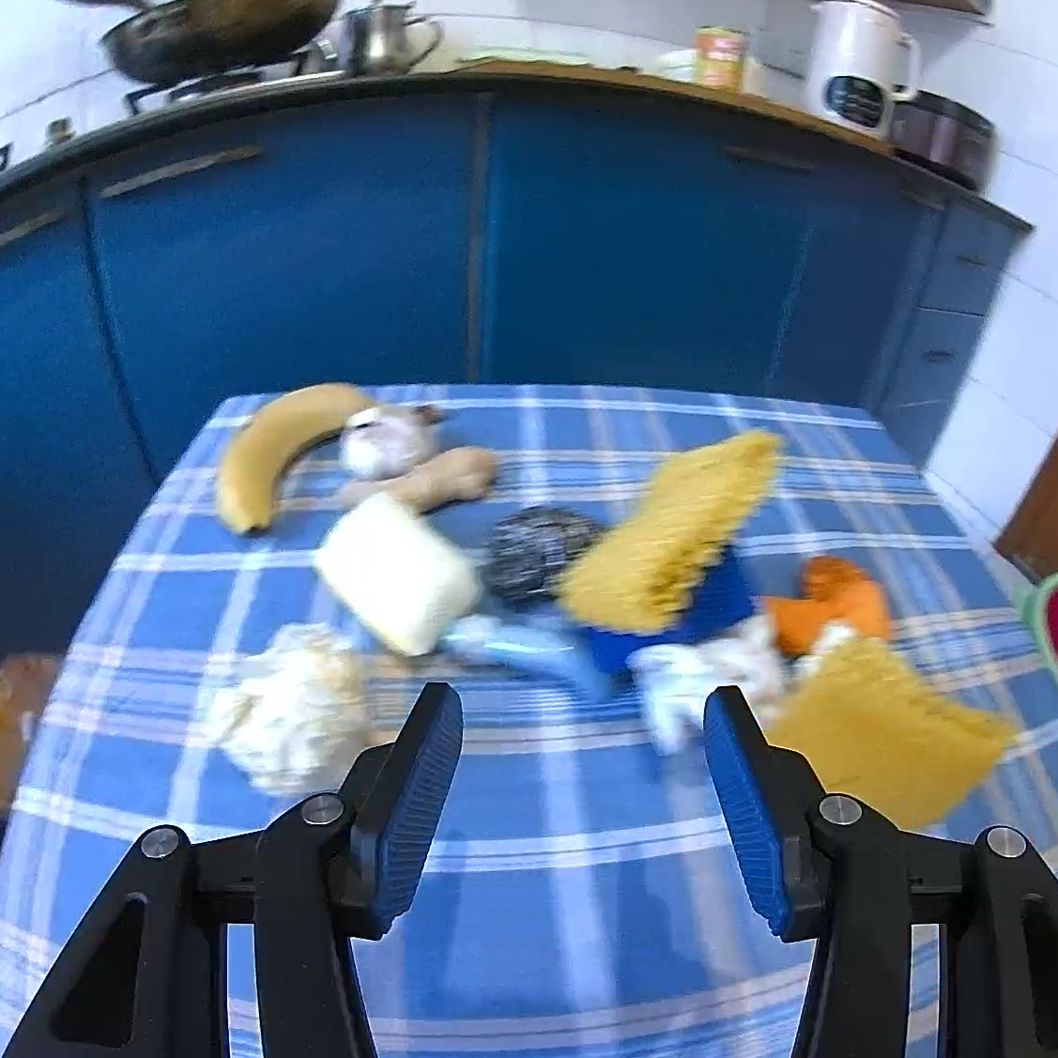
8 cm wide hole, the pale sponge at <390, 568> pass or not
Yes
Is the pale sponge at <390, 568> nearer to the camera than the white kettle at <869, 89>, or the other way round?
The pale sponge is closest.
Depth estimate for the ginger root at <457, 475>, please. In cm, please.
About 31.1 cm from the camera.
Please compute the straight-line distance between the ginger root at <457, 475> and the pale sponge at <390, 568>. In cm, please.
8.1 cm or so.
